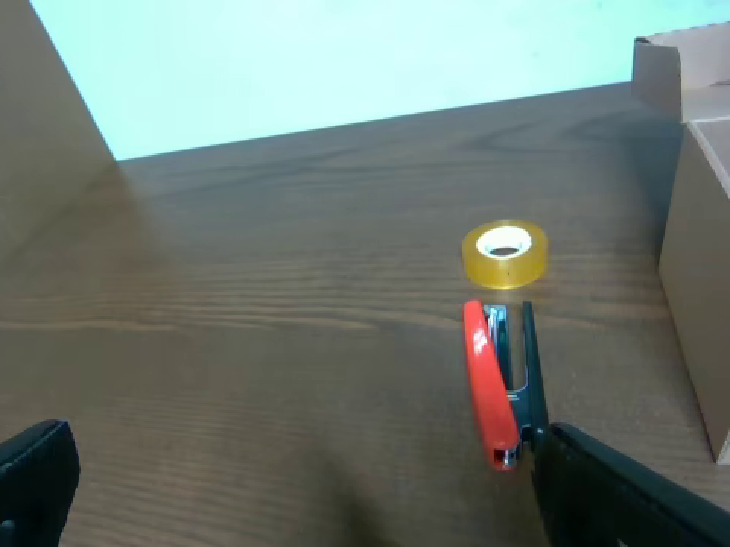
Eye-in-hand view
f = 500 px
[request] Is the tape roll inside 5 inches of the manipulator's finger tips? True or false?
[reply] False.
